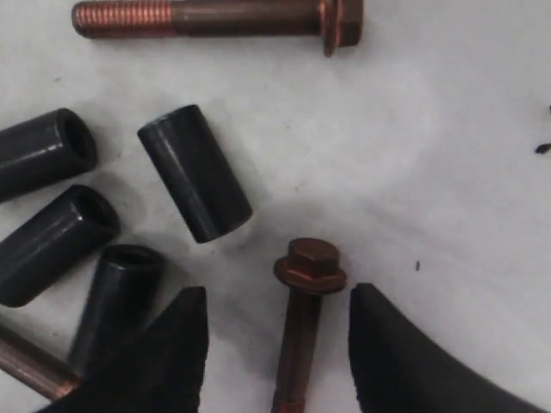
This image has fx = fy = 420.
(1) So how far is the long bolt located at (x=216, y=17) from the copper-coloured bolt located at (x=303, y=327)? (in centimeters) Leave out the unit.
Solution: 9.1
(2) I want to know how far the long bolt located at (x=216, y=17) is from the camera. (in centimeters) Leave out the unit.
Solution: 11.2
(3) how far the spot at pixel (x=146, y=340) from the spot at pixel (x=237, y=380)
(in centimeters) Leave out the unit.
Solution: 6.4
